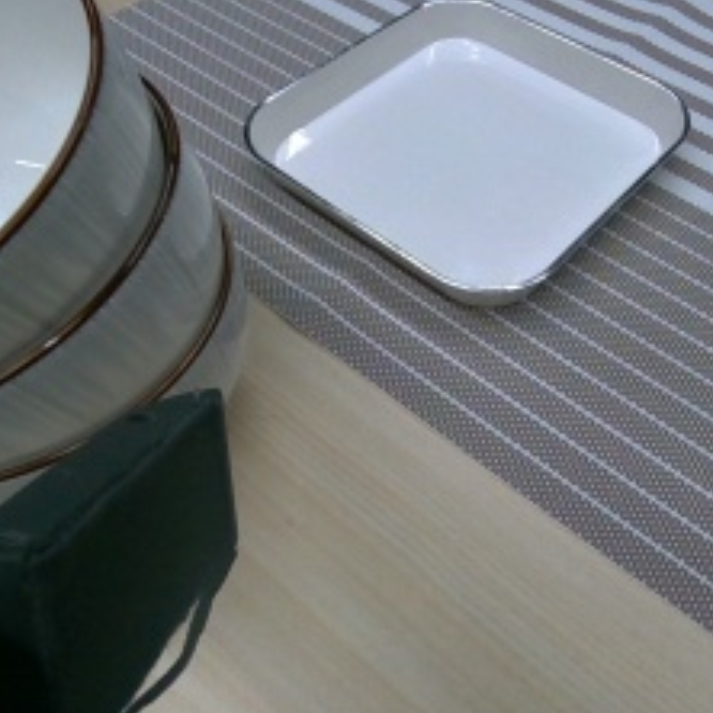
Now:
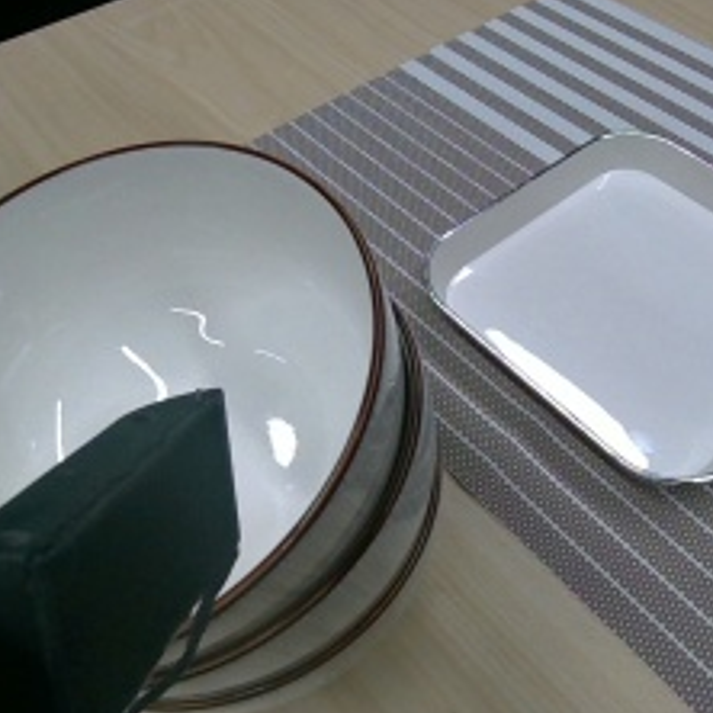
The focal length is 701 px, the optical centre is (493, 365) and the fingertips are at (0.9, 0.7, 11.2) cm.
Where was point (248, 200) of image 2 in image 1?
[12, 9]
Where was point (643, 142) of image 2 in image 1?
[464, 9]
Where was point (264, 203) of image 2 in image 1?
[28, 12]
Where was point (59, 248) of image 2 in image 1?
out of view
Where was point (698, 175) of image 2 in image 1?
[518, 34]
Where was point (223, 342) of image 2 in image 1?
out of view
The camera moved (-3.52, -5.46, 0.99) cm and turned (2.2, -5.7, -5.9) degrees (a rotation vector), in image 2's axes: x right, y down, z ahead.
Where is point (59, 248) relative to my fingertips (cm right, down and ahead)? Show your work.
Same point in image 1: out of view, so can't triangulate
Estimated depth ~ 17.9 cm
Right of the camera = (x - centre x) * depth / focal length = (59 - 493) * 17.9 / 701 = -11.1 cm
Down from the camera = (y - centre y) * depth / focal length = (248 - 365) * 17.9 / 701 = -3.0 cm
From the fingertips = (right, down, depth) - fingertips = (-11.1, -3.0, 17.9) - (0.9, 0.7, 11.2) = (-12.0, -3.7, 6.7) cm
If I closed now, would that point be between the fingertips? no
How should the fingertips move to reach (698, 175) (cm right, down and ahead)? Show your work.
Same point in image 1: (518, 34)
Lens distortion: small
Corrected for the turn = (518, 34) rotated by (-2.2, 5.7, 5.9) degrees = (620, 71)
Shift in y = 71 - 175 = -104 px
Pixels from centre = 71 - 365 = -294 px
Depth = (focal length * move down - pixels from centre * move ahead) / shift = (701 * (-5.46) - (-294) * 0.99) / (-104) = (-3827.46 - (-291.06)) / (-104) = -3536.4 / (-104) = 34.0 cm
Right of the camera = (x - centre x) * depth / focal length = (698 - 493) * 34.0 / 701 = 9.9 cm
Down from the camera = (y - centre y) * depth / focal length = (175 - 365) * 34.0 / 701 = -9.2 cm
From the fingertips = (right, down, depth) - fingertips = (9.9, -9.2, 34.0) - (0.9, 0.7, 11.2) = (9.0, -9.9, 22.8) cm
If I closed now, would that point be between the fingertips? no
